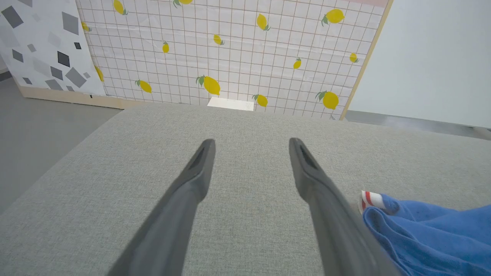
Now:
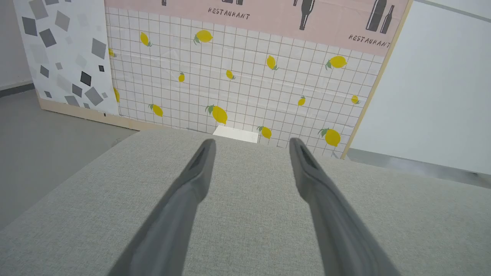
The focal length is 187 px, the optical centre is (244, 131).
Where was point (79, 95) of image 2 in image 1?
[60, 78]
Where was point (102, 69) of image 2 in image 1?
[78, 47]
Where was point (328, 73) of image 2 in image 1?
[325, 30]
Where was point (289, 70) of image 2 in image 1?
[282, 29]
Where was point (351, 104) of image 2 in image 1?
[350, 62]
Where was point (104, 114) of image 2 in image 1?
[90, 96]
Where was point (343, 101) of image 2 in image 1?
[341, 60]
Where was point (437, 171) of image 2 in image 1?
[434, 127]
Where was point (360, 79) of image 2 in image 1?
[359, 34]
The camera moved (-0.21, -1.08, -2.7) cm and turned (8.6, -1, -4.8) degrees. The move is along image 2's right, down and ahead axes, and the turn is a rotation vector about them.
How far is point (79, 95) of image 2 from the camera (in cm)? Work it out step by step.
Same point in image 1: (60, 78)
Lens distortion: too large to triangulate
Depth: about 103.7 cm
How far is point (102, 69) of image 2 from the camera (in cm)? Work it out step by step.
Same point in image 1: (78, 47)
Lens distortion: too large to triangulate
Depth: about 94.5 cm
